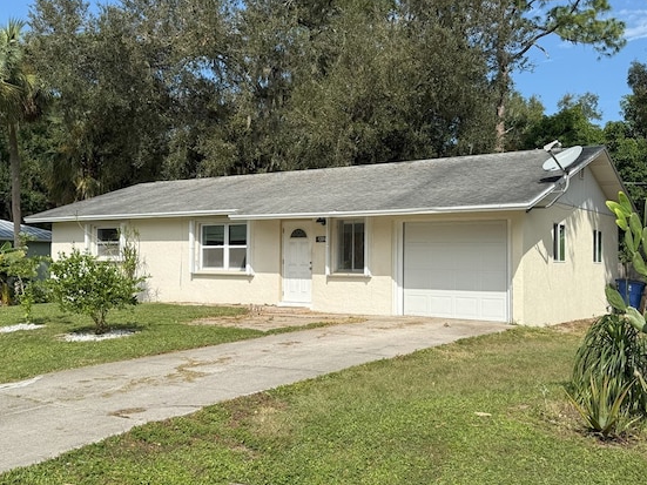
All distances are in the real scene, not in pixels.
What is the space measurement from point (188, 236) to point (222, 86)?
44.7 ft

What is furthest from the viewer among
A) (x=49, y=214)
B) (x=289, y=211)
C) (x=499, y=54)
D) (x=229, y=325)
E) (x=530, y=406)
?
(x=499, y=54)

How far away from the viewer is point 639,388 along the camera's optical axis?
5.36 m

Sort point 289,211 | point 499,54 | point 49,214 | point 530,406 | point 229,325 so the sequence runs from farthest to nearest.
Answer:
point 499,54 → point 49,214 → point 289,211 → point 229,325 → point 530,406

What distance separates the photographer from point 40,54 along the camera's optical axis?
2653 cm

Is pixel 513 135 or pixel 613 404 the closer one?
pixel 613 404

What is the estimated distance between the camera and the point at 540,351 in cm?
974

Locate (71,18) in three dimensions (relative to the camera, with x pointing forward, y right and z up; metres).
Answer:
(27.20, -10.96, 9.74)

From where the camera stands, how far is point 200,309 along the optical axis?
1558cm

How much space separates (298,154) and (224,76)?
6.09 meters

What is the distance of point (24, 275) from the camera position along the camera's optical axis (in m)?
13.0

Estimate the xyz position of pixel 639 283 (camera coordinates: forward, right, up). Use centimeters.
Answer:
(1696, 862, -112)

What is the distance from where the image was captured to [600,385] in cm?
526

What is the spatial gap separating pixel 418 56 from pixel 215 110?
10.5 metres

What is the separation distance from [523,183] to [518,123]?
1924cm

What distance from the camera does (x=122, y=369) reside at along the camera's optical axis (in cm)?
815

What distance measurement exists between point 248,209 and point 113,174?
16850 millimetres

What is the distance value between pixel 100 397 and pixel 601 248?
592 inches

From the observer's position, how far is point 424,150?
24.7m

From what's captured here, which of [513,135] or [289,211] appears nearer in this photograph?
[289,211]

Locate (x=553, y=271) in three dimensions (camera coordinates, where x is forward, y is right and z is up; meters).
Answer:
(14.19, 5.25, -0.67)

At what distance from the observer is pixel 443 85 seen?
78.7 ft
